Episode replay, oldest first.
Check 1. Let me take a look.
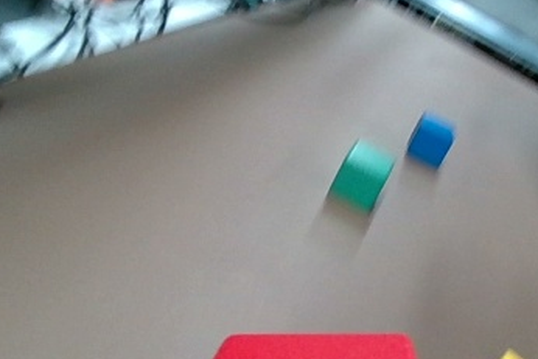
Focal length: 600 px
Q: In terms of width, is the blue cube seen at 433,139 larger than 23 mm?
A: yes
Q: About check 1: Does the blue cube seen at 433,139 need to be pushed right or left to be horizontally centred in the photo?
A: left
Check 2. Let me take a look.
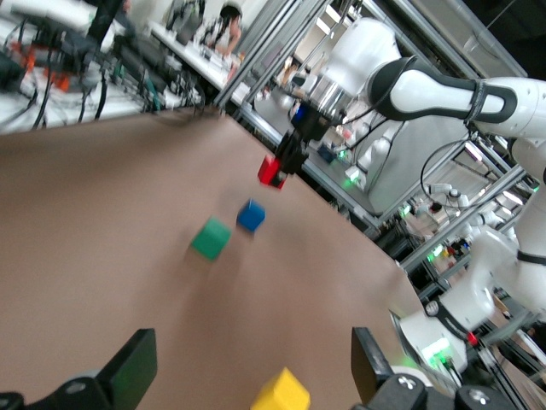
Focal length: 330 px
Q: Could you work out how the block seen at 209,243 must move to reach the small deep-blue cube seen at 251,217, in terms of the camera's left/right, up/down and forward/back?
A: 59 mm to the right, 40 mm up, 196 mm forward
